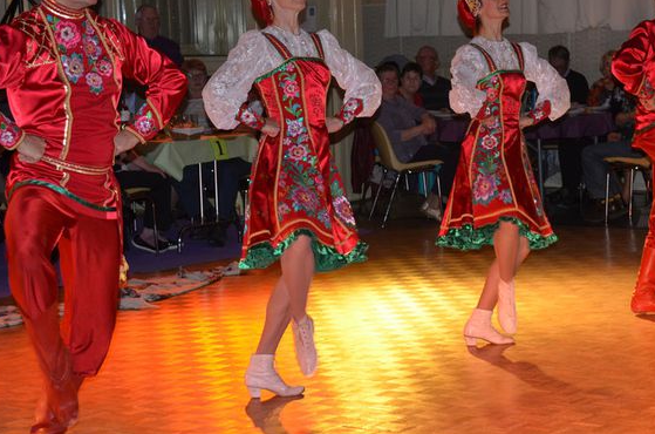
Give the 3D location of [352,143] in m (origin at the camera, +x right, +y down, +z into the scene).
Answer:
(0.20, -0.58, 11.59)

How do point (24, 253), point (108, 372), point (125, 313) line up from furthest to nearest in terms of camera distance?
point (125, 313) > point (108, 372) > point (24, 253)

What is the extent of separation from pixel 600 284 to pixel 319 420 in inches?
119

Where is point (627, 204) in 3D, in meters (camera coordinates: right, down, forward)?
(2.23, -0.09, 10.71)

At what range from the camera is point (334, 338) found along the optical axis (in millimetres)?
6614

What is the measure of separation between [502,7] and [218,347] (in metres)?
1.97

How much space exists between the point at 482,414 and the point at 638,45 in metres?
2.21

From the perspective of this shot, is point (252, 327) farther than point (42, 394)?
Yes

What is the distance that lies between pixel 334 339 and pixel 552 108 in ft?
4.73

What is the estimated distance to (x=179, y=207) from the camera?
10.3 meters

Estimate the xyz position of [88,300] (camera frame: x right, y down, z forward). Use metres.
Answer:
(-0.75, 0.26, 4.67)

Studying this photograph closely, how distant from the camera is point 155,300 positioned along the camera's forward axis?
25.7 feet

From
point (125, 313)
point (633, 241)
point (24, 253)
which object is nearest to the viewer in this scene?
point (24, 253)

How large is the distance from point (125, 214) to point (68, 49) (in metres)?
4.97

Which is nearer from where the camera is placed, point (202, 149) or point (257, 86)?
point (257, 86)

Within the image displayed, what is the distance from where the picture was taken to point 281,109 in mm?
5229

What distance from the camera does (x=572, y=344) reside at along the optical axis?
627 centimetres

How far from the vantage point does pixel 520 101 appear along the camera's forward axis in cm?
614

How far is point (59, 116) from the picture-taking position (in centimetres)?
463

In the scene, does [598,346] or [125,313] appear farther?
[125,313]

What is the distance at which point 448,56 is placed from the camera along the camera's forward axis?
1319 centimetres

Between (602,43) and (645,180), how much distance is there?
5.61 ft

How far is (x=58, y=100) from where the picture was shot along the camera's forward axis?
462cm
